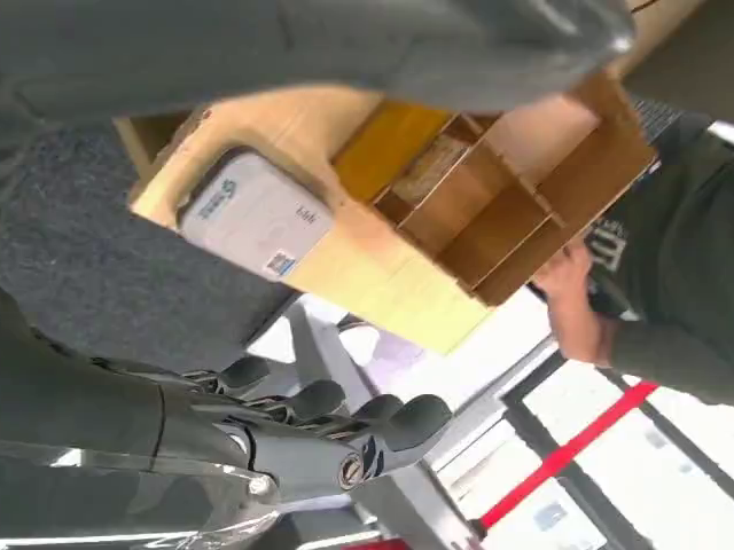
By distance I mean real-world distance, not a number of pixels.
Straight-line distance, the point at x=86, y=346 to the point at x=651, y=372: 1404 mm.
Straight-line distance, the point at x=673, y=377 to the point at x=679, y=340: 63 mm.
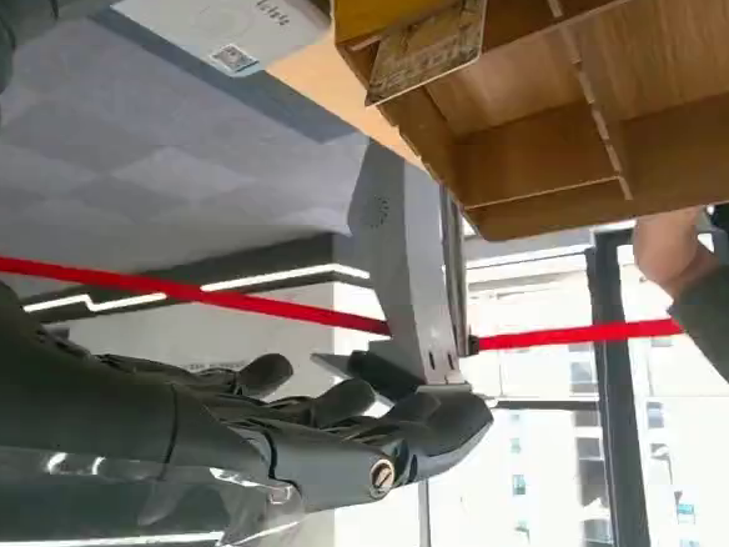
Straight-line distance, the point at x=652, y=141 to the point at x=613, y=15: 83 mm.
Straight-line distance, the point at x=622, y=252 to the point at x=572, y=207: 3584 mm.
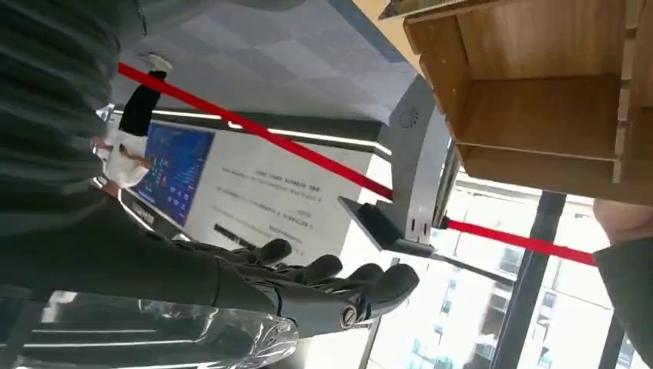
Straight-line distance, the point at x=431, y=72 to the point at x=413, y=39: 28 mm.
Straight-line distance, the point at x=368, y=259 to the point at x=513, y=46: 3500 mm.
